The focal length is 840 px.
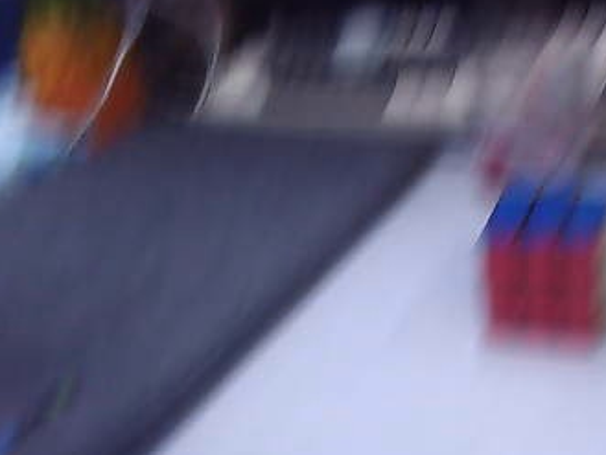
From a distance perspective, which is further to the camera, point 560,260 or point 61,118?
point 61,118

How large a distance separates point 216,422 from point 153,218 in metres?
0.197

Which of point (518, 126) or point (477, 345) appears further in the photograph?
point (518, 126)

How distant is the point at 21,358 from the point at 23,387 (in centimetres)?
2.7

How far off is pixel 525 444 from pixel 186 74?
1.804 feet

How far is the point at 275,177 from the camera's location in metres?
0.582

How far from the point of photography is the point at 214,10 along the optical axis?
0.813m

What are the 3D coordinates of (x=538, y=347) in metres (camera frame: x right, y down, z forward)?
(0.115, 0.058, 0.399)

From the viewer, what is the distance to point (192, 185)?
592 millimetres

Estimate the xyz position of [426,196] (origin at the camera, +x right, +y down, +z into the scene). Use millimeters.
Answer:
(84, -21, 567)

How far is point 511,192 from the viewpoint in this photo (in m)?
0.423

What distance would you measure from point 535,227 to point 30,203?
1.233ft

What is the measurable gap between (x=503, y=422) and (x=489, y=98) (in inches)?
9.30

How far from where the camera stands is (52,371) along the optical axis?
0.408m

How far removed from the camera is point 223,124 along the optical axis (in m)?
0.699

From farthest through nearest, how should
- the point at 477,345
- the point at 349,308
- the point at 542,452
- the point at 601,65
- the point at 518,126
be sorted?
1. the point at 601,65
2. the point at 518,126
3. the point at 349,308
4. the point at 477,345
5. the point at 542,452

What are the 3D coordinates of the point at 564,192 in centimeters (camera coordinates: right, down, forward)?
(13.1, -1.8, 41.2)

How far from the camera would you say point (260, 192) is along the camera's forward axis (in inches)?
22.20

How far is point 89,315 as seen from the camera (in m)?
0.453

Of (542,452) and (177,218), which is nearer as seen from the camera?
(542,452)

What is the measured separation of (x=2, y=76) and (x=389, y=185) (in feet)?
1.321

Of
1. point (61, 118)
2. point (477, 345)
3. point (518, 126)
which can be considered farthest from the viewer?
point (61, 118)

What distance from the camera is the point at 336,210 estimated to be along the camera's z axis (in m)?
0.525
